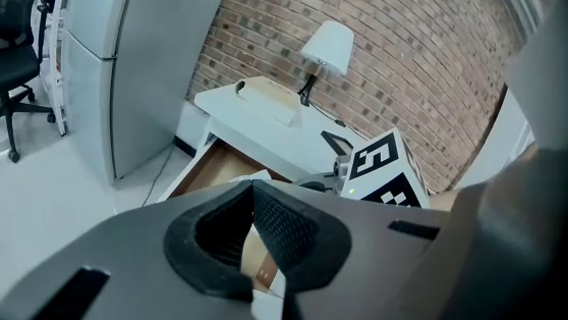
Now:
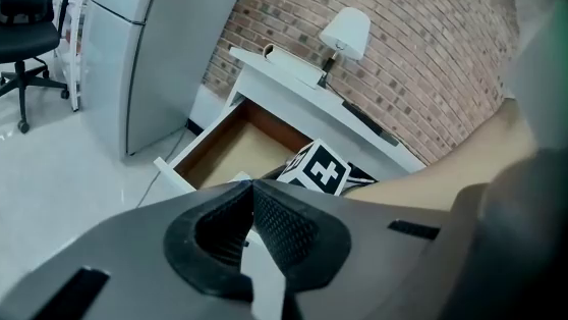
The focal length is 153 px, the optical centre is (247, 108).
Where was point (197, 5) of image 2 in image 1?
[172, 27]
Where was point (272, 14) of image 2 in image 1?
[252, 28]
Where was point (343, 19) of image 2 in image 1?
[325, 34]
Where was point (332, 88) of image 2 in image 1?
[316, 103]
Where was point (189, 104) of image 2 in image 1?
[175, 121]
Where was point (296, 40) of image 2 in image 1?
[278, 54]
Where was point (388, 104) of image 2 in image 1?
[374, 115]
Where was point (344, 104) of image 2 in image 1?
[322, 134]
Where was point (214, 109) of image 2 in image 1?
[200, 125]
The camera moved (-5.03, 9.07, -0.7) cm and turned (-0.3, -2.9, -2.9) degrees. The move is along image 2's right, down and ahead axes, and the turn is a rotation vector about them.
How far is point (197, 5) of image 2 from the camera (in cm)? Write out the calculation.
Match in image 1: (172, 27)
Lens distortion: too large to triangulate
Estimated depth: about 55.9 cm
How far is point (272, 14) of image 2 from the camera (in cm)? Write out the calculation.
Match in image 1: (252, 28)
Lens distortion: too large to triangulate
Estimated depth: about 77.6 cm
